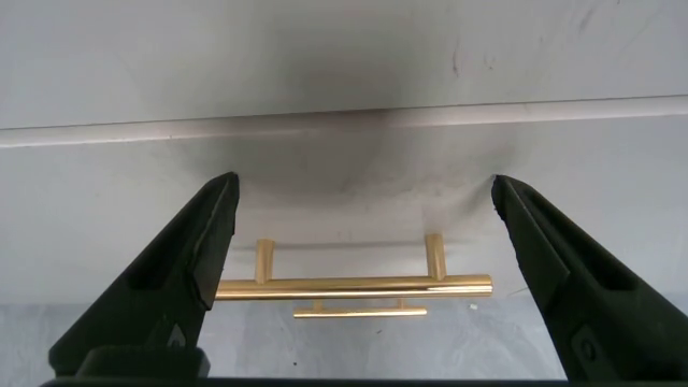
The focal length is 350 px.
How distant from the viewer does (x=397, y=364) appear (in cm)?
59.3

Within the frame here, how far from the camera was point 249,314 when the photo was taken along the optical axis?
658 millimetres

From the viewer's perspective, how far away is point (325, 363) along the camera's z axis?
608 mm

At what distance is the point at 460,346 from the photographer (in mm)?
594

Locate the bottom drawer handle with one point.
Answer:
[360, 313]

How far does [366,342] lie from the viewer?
61.3cm

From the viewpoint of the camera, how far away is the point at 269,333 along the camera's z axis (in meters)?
0.64

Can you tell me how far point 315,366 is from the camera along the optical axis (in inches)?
24.00

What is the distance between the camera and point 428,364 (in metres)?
0.59
